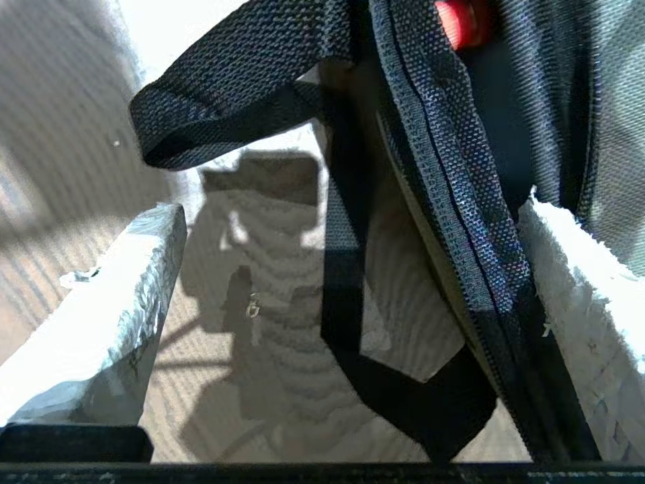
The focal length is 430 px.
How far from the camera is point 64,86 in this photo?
0.808 ft

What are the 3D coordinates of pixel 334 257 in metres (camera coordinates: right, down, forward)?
(0.007, 0.010, 0.277)

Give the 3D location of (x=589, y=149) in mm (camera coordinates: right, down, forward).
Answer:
(81, -28, 132)

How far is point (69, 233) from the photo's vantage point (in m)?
0.27

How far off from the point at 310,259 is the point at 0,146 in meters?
0.20

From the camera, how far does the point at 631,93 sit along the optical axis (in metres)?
0.12

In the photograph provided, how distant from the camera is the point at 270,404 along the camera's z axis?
0.30 m

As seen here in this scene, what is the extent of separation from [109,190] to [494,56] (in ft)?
0.74

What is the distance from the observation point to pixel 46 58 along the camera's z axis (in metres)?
0.24

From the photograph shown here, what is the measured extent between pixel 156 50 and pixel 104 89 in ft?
0.12

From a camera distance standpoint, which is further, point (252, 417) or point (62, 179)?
point (252, 417)

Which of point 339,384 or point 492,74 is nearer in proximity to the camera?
point 492,74

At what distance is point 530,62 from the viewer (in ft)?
0.42

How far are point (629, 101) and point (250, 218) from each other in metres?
0.20

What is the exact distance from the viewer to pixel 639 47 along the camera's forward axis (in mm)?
121

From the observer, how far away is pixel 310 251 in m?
0.28

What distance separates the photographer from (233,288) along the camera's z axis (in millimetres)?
284

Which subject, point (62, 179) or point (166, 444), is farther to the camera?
point (166, 444)

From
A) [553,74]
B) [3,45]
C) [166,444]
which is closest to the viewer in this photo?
[553,74]

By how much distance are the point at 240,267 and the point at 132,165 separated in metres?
0.09

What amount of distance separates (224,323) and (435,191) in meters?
0.20

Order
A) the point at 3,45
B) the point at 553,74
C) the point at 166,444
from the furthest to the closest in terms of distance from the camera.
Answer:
1. the point at 166,444
2. the point at 3,45
3. the point at 553,74

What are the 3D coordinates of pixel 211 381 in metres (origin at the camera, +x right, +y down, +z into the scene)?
(-0.077, 0.097, 0.297)
